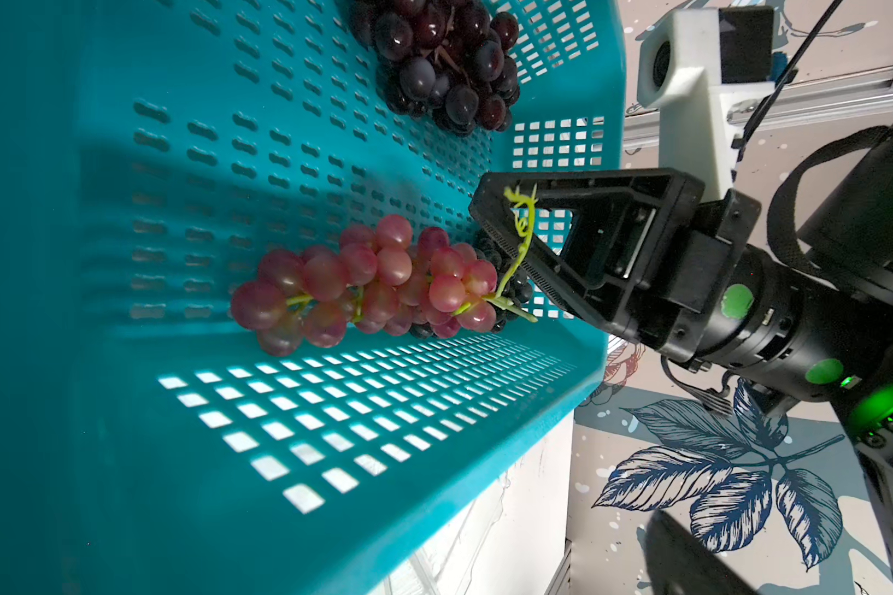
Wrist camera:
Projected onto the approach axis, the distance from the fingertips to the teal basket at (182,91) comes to 0.093 metres.
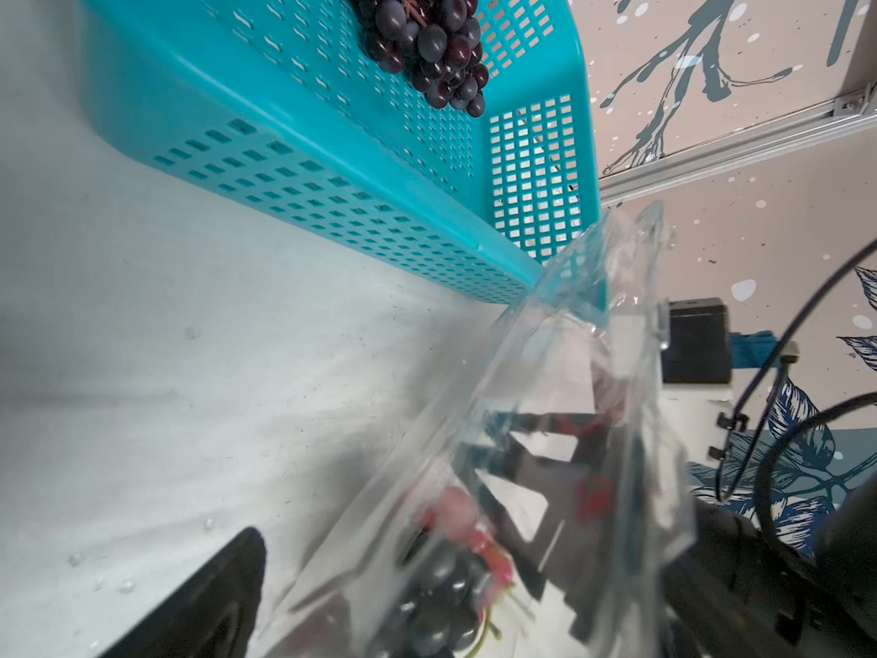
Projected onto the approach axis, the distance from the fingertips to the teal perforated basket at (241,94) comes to 0.015 metres.
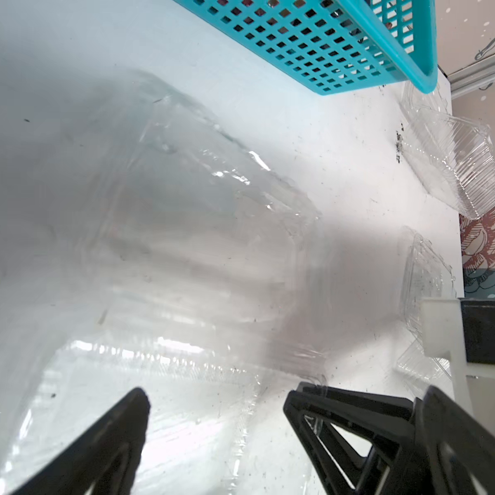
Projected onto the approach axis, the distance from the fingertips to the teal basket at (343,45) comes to 0.187 metres.
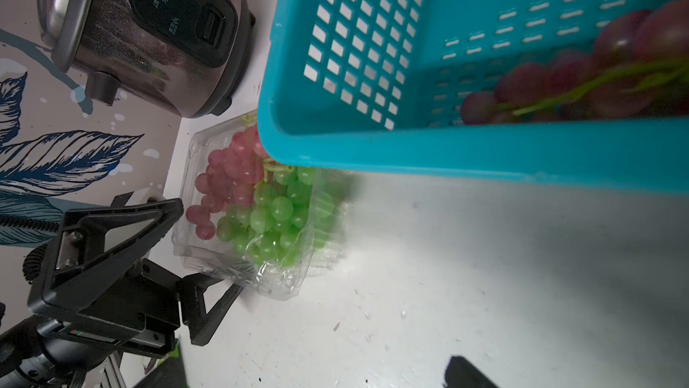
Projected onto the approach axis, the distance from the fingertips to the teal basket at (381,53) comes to 0.138 metres.
